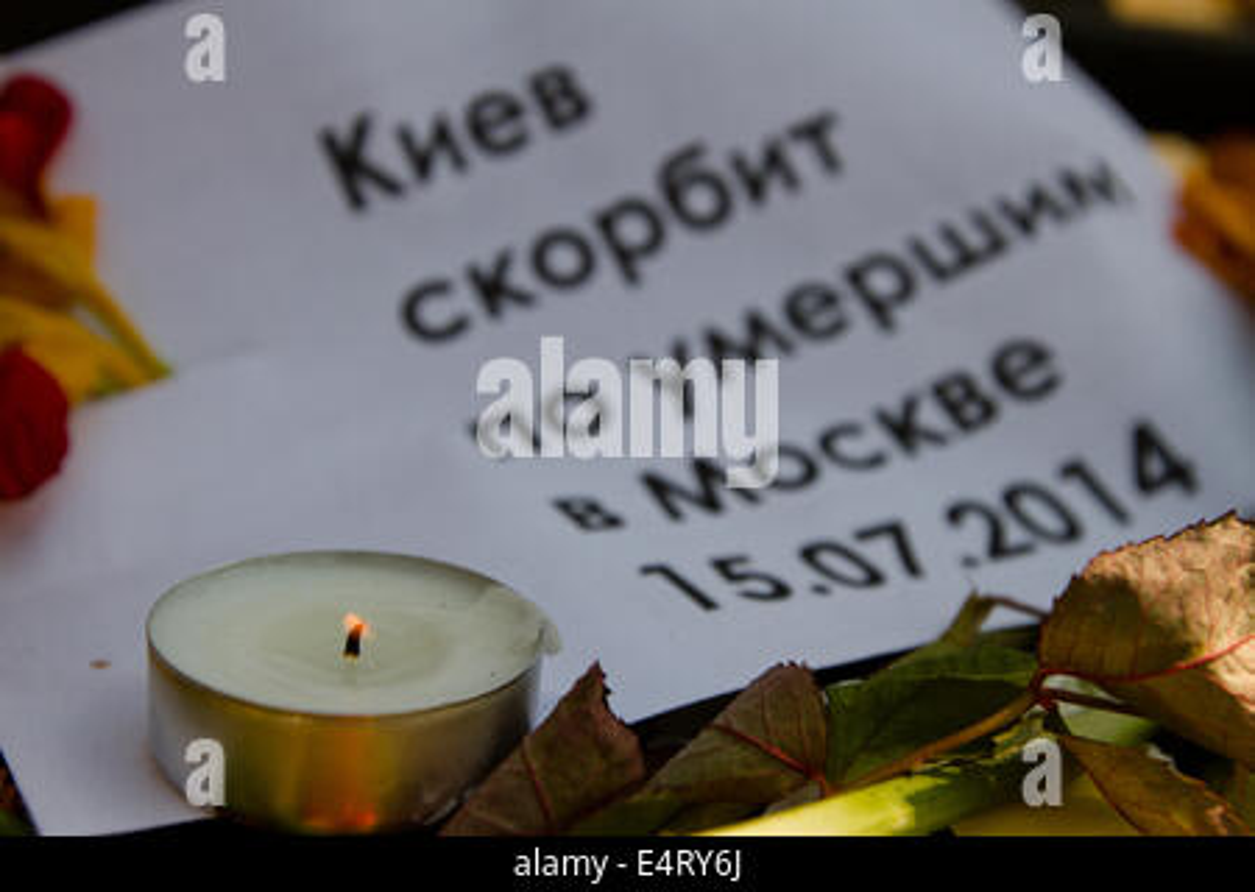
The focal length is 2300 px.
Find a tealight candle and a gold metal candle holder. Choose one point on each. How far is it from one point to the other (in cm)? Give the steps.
Tealight candle: pixel (344, 684), depth ≈ 23.1 cm
Gold metal candle holder: pixel (336, 748), depth ≈ 22.4 cm
Offset across the image ≈ 0.5 cm
Depth offset = 23.1 − 22.4 = 0.7 cm
Straight-line distance = √(offset across the image² + depth offset²) = √(0.5² + 0.7²) = 0.9 cm
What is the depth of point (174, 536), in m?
0.300
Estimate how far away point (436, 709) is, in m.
0.226
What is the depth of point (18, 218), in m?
0.339
